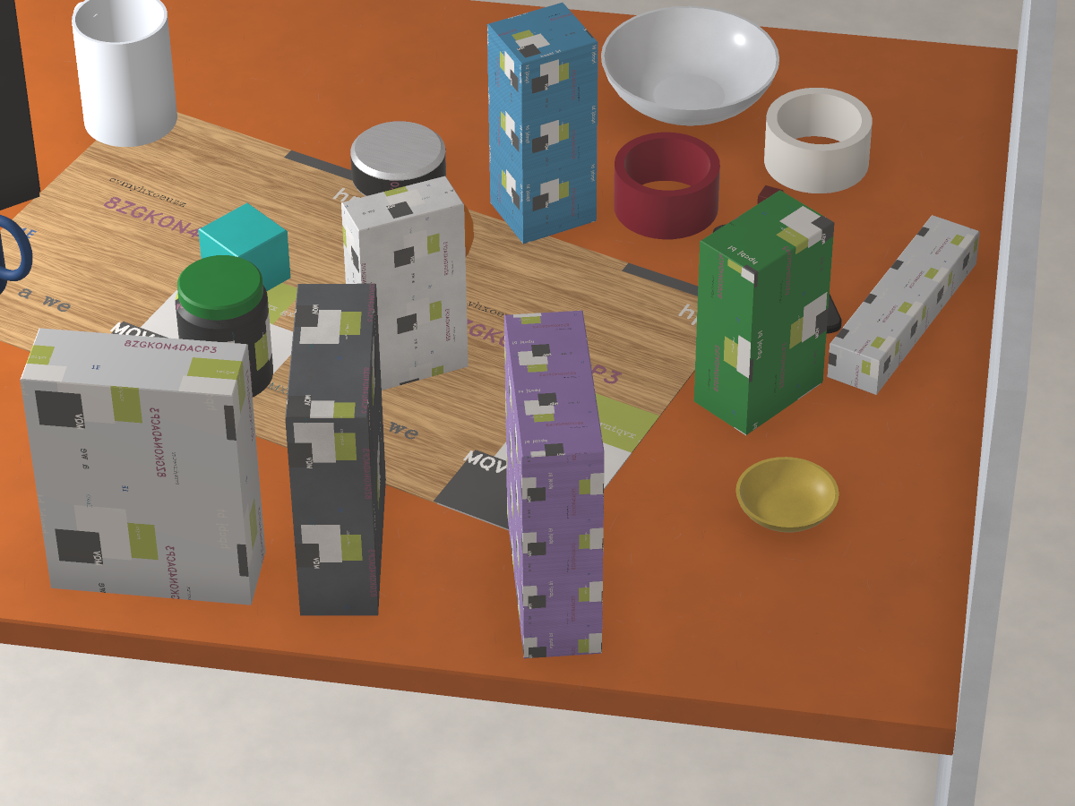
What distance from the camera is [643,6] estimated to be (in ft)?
14.69

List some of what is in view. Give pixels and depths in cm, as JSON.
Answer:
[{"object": "bowl", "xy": [786, 493], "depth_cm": 258.1}]

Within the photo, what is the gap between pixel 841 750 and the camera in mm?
3441

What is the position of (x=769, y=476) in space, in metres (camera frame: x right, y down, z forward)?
(0.186, 0.059, 2.586)

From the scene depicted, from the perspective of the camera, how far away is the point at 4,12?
8.995 feet

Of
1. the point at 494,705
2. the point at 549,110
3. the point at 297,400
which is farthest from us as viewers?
the point at 494,705

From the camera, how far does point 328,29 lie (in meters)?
3.07

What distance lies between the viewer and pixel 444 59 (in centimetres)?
303.5

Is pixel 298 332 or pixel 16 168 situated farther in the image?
pixel 16 168

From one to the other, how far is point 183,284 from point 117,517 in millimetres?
252

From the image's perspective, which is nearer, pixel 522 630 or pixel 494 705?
pixel 522 630

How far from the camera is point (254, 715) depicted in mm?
3482

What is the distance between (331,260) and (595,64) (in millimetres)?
291

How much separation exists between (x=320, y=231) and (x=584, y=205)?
0.23 metres

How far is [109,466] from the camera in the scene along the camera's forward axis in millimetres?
2414

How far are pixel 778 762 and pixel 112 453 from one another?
4.012 ft

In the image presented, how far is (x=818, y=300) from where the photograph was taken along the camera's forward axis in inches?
102.97

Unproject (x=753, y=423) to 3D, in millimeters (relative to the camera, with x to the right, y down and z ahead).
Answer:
(177, 17, 2637)
